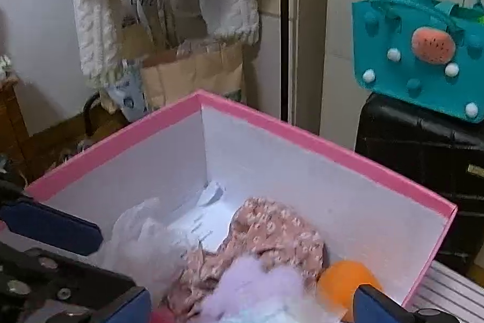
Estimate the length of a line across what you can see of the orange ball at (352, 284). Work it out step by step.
Real size: about 3.4 cm
Endpoints: (330, 302), (370, 270)
Size in the image = sqrt((370 - 330)^2 + (302 - 270)^2) = 51 px
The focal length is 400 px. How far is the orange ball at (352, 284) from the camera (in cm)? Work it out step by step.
Depth = focal length * real size / size in the image = 400 * 3.4 / 51 = 26.7 cm
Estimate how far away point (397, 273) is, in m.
0.24
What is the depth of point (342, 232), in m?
0.26
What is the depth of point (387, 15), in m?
0.65
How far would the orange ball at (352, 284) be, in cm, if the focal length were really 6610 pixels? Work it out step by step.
Depth = focal length * real size / size in the image = 6610 * 3.4 / 51 = 440.7 cm
